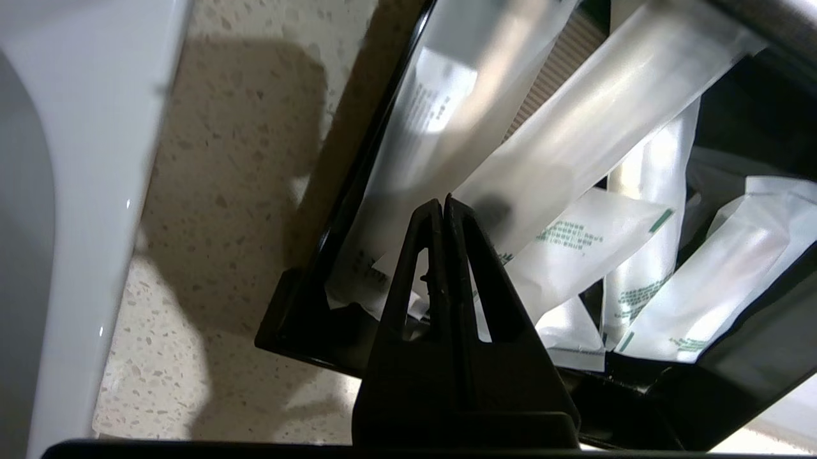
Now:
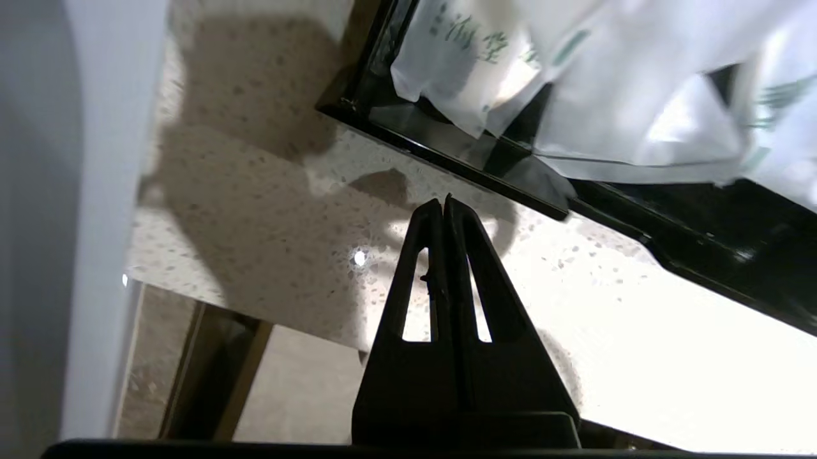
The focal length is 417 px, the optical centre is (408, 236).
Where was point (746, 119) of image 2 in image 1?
[612, 313]
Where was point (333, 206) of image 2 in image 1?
[283, 368]
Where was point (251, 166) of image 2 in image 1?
[209, 341]
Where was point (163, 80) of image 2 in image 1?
[131, 282]
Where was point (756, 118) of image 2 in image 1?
[618, 313]
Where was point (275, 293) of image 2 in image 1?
[233, 437]
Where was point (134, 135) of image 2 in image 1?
[104, 322]
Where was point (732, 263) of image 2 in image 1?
[629, 400]
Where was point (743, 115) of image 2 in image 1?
[609, 310]
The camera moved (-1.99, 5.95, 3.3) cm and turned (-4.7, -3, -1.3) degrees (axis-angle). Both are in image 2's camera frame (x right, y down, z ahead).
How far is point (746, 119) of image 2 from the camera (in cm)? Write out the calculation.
Match in image 1: (612, 313)
Lens distortion: small
Without the rotation = (612, 313) rotated by (4.7, 3, 1.3) degrees = (636, 285)
Shift in y = 285 - 119 = 166 px
Pixels from centre = 285 - 236 = 49 px
Depth = (focal length * move down - pixels from centre * move ahead) / shift = (417 * 5.95 - 49 * 3.3) / 166 = (2481.15 - 161.7) / 166 = 2319.45 / 166 = 14.0 cm
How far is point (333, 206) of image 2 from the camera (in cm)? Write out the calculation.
Match in image 1: (283, 368)
Lens distortion: small
Without the rotation = (283, 368) rotated by (4.7, 3, 1.3) degrees = (306, 327)
Shift in y = 327 - 206 = 121 px
Pixels from centre = 327 - 236 = 91 px
Depth = (focal length * move down - pixels from centre * move ahead) / shift = (417 * 5.95 - 91 * 3.3) / 121 = (2481.15 - 300.3) / 121 = 2180.85 / 121 = 18.0 cm
